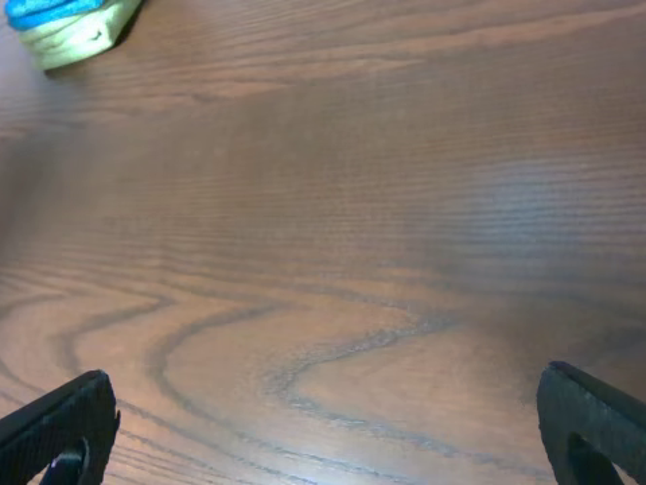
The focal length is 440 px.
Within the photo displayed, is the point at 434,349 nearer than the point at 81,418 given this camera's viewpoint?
No

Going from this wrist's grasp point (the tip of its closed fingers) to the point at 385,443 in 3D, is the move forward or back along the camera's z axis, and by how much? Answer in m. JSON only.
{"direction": "forward", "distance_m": 0.121}

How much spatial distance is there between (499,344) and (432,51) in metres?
0.202

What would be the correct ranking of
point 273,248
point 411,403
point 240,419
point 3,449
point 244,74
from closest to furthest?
1. point 3,449
2. point 411,403
3. point 240,419
4. point 273,248
5. point 244,74

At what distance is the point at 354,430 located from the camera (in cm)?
22.4

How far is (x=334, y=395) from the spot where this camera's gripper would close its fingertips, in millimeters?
148

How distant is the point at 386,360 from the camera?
231mm

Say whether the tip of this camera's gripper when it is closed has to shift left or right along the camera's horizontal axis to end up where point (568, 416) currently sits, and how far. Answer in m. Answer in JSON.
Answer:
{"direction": "right", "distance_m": 0.046}

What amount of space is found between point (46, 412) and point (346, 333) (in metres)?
0.182

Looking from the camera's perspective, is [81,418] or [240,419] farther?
[240,419]

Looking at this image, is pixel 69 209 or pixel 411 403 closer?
pixel 411 403

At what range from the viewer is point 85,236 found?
0.372 metres

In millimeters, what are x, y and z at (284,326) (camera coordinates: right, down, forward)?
(-23, 51, 263)

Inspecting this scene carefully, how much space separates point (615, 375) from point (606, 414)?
0.149 metres

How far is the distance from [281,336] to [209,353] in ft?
0.171

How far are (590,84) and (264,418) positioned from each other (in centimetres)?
26.3

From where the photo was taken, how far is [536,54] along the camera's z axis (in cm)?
26.8

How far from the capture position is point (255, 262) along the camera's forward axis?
0.291m

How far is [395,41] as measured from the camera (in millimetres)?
319

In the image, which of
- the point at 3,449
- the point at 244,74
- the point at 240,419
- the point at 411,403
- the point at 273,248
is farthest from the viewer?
the point at 244,74

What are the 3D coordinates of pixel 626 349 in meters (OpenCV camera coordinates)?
(0.134, 0.047, 0.193)

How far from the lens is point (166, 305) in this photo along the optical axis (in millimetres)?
306

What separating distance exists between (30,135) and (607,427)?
579 mm

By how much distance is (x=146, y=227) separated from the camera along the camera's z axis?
0.347m

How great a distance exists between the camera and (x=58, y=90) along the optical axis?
49.9 centimetres

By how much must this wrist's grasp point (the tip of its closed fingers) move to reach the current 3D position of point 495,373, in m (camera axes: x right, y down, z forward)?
(0.084, 0.028, 0.114)

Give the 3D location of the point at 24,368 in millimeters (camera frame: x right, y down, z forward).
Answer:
(-236, 100, 339)
